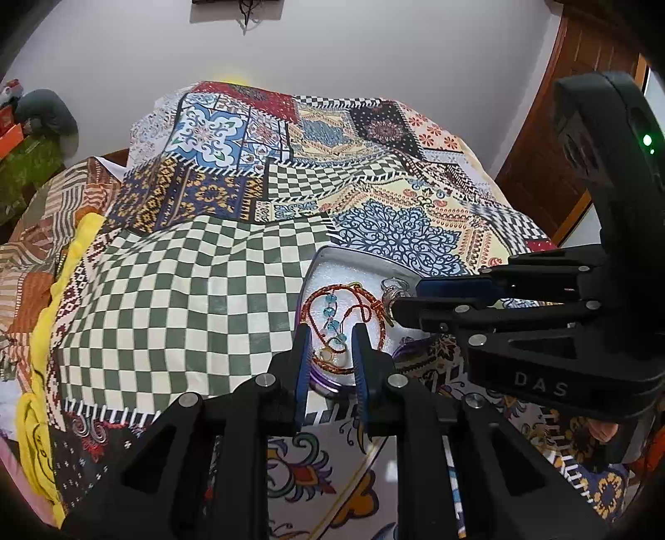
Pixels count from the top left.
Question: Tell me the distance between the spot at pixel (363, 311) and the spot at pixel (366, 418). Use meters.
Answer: around 0.096 meters

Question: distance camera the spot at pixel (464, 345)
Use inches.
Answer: around 3.3 inches

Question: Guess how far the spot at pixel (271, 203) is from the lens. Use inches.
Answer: around 11.5 inches

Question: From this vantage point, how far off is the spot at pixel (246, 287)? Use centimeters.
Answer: around 18.0 centimeters

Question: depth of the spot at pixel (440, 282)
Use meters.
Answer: around 0.147 meters

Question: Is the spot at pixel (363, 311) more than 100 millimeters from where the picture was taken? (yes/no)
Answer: yes

